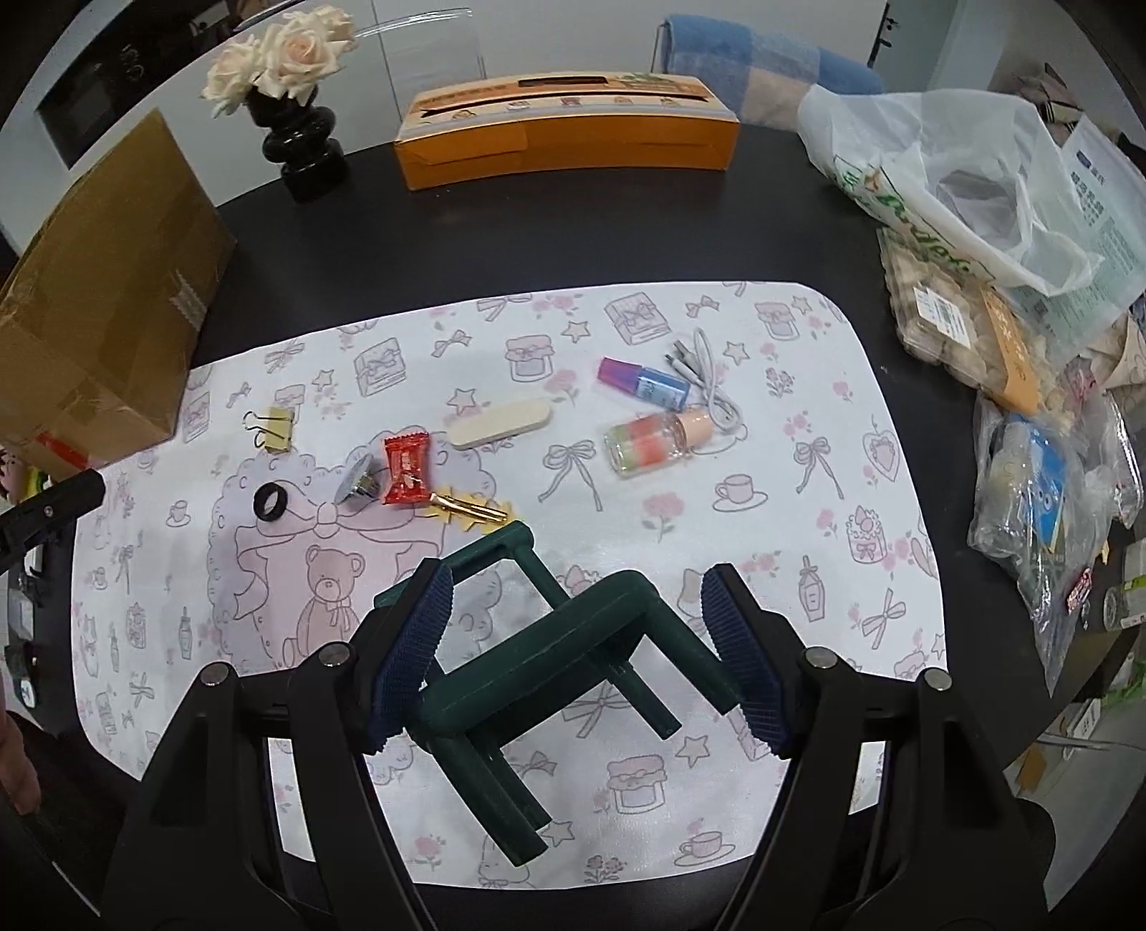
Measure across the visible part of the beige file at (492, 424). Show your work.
Real size: about 6.5 cm
Endpoints: (447, 437), (551, 408)
Size in pixels = sqrt((551 - 447)^2 + (437 - 408)^2) = 108 px
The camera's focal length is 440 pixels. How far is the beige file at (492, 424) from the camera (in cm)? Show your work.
Distance = focal length * real size / size in pixels = 440 * 6.5 / 108 = 26.5 cm
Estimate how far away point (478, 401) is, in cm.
27.6
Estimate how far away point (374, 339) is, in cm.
29.9
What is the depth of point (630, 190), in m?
0.36
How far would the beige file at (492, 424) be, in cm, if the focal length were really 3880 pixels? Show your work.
Distance = focal length * real size / size in pixels = 3880 * 6.5 / 108 = 233.5 cm
